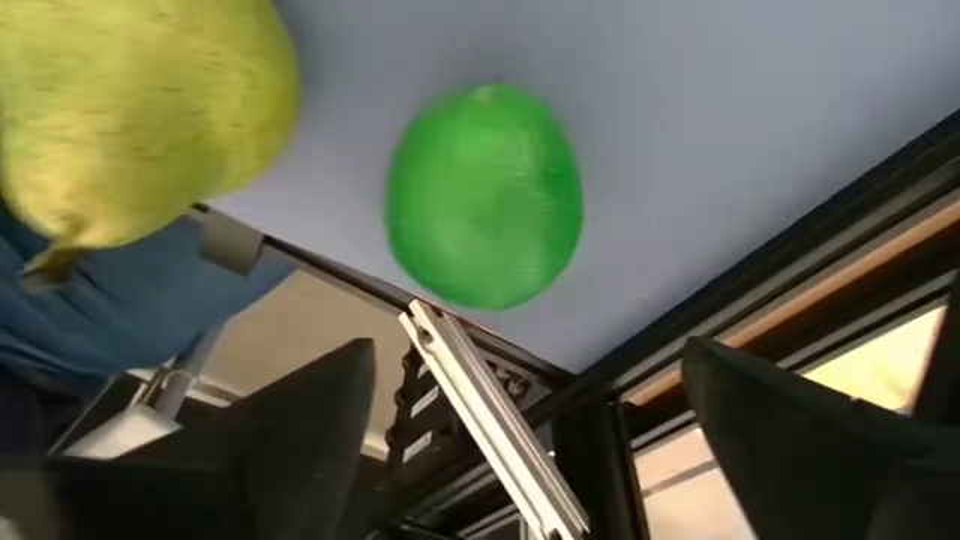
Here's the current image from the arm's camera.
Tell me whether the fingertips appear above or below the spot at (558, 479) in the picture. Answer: The fingertips appear above the spot at (558, 479) in the picture.
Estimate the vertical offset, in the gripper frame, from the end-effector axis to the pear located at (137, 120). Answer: It's 4.9 centimetres up in the gripper's frame.
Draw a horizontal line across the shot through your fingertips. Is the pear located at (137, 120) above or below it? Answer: The pear located at (137, 120) appears above the fingertips in the shot.
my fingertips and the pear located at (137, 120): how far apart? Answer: The gap is 11.0 centimetres.
